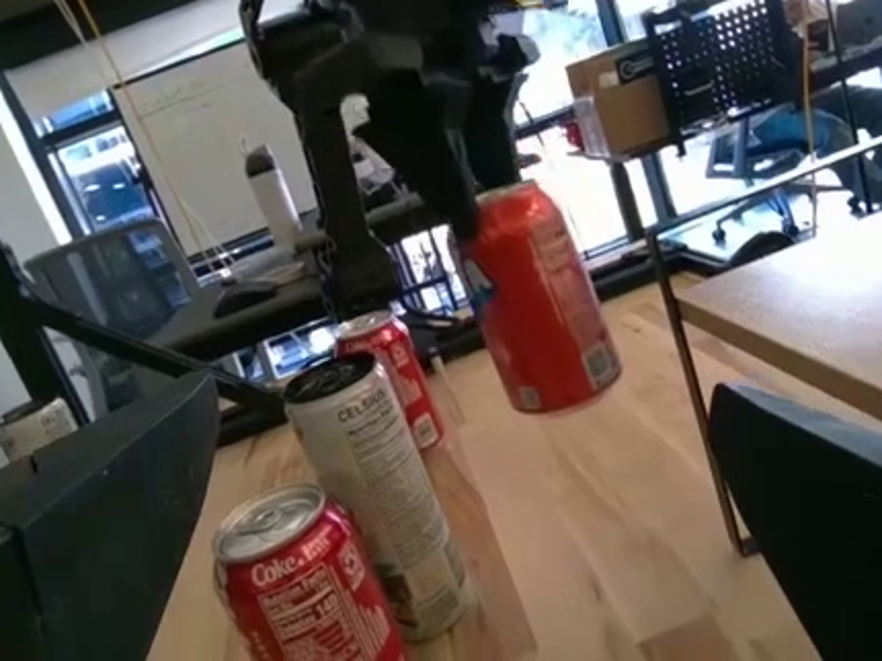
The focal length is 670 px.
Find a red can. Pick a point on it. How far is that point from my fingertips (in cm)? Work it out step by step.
Where the fingertips would meet: at (483, 408), depth ≈ 10.9 cm
Red can: at (302, 596), depth ≈ 28.1 cm
Ahead = object depth − fingertip depth = 28.1 − 10.9 = 17.2 cm
Right of the fingertips ≈ -5.9 cm
Down from the fingertips ≈ 10.9 cm
Total distance = √(ahead² + right² + down²) = √(17.2² + (-5.9)² + 10.9²) = 21.2 cm
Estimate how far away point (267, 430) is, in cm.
79.0
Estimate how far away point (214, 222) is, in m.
3.48
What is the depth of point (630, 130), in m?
2.50
